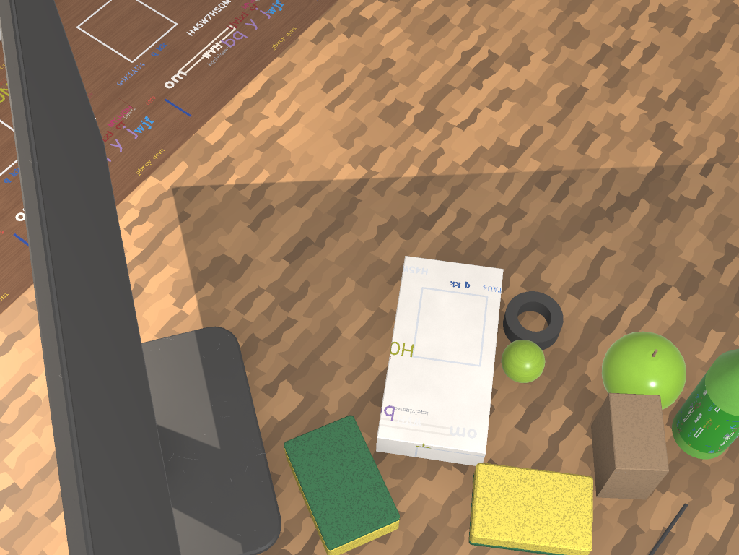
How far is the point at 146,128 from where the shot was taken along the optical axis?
6.211 ft

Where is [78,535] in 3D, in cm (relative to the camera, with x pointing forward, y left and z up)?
(40.4, 11.8, -10.4)

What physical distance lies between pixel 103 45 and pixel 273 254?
1.183 metres

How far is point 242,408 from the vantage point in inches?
35.31

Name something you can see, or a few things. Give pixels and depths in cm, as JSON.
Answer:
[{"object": "ball", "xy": [522, 361], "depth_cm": 89.4}]

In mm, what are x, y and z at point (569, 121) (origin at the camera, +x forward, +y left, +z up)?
(1082, -217, 170)

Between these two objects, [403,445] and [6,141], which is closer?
[403,445]

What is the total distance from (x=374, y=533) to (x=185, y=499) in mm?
165

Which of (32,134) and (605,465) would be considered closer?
(32,134)

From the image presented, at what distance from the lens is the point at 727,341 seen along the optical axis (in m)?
0.949

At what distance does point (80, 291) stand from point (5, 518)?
393mm

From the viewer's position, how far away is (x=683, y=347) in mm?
945

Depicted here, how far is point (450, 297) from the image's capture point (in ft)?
3.050

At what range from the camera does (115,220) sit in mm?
877

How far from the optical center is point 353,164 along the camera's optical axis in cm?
104.9

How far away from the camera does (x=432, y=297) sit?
0.929m

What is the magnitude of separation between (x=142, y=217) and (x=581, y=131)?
473mm

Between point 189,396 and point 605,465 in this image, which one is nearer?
point 605,465
